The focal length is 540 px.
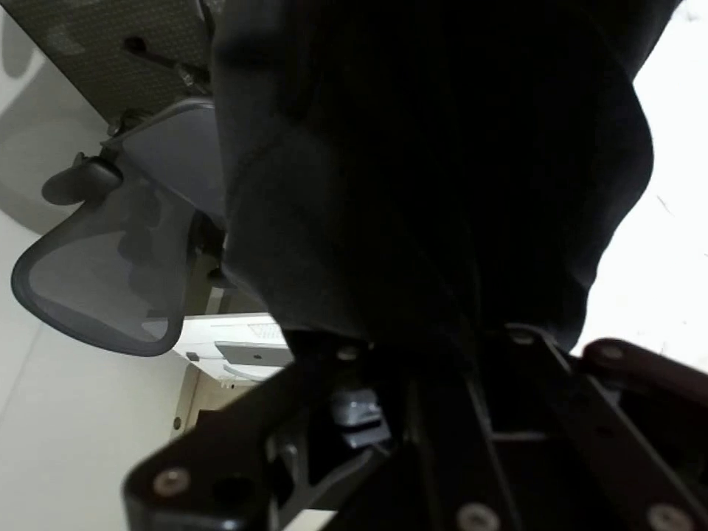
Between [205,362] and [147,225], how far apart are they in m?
0.849

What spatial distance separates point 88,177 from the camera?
1338 millimetres

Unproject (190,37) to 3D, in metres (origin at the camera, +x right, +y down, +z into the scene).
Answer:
(-0.545, -0.758, 1.797)

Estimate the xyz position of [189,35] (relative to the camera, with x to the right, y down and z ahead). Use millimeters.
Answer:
(-546, -763, 1793)

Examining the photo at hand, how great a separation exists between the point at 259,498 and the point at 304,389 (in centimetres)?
2.6

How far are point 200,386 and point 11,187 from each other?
1.232m

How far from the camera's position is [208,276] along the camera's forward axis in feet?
5.897

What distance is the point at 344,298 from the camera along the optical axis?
13.2 centimetres

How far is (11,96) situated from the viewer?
1756 mm

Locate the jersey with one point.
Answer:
(433, 169)

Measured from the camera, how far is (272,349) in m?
2.086

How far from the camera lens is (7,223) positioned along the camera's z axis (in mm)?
1698

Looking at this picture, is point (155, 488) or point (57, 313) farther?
point (57, 313)

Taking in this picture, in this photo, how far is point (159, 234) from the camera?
1701 millimetres

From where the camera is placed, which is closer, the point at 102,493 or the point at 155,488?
the point at 155,488

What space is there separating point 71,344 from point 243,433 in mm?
2050

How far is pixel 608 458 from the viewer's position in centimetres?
8.3

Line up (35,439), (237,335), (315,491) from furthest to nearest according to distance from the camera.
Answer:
(237,335) → (35,439) → (315,491)
